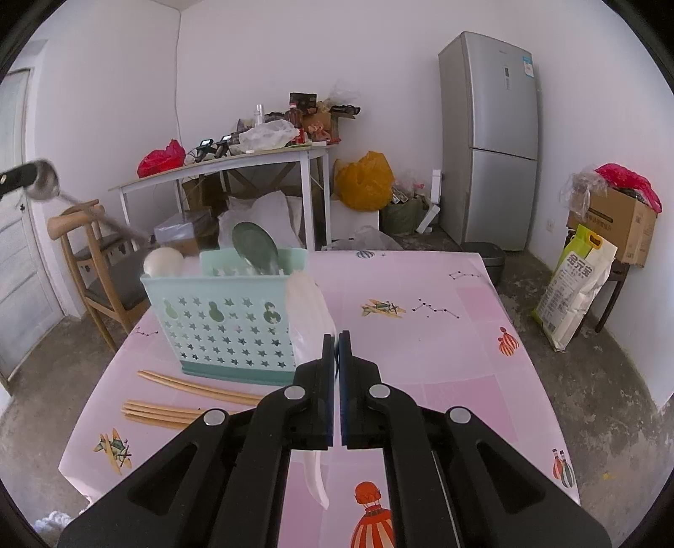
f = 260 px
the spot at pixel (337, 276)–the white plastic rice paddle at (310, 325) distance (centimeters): 36.0
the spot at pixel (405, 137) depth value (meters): 1.823
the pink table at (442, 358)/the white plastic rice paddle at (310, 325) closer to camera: white plastic rice paddle
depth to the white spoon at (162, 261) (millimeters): 271
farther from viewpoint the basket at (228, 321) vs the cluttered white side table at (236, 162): cluttered white side table
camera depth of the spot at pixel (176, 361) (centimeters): 29.8
